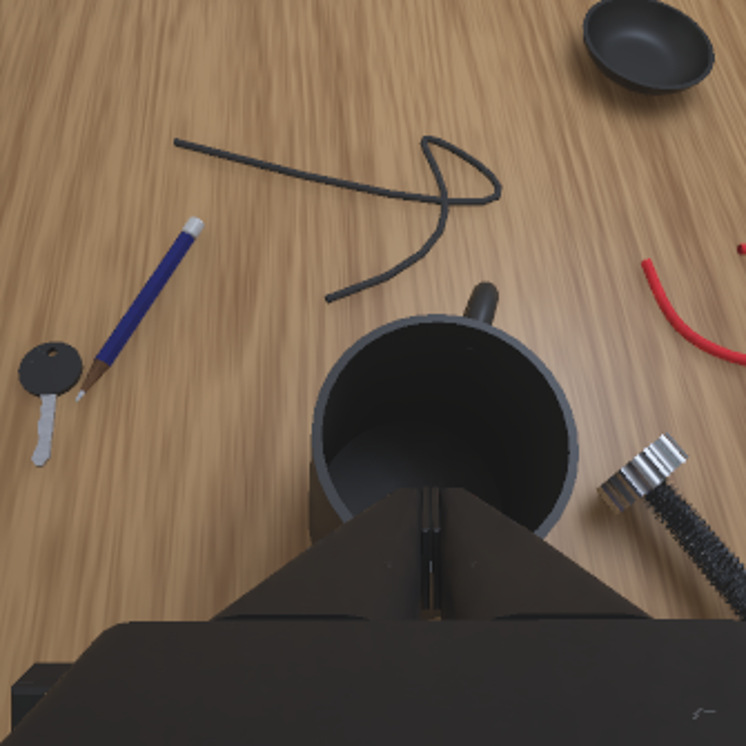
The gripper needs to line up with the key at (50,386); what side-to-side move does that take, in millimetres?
156 millimetres left.
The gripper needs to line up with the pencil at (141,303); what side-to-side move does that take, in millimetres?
126 millimetres left.
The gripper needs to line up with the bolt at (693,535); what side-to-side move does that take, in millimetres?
102 millimetres right.
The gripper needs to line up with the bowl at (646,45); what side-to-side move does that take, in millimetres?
138 millimetres right.
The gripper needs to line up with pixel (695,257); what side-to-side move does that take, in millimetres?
141 millimetres right.
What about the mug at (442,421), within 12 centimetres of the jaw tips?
no
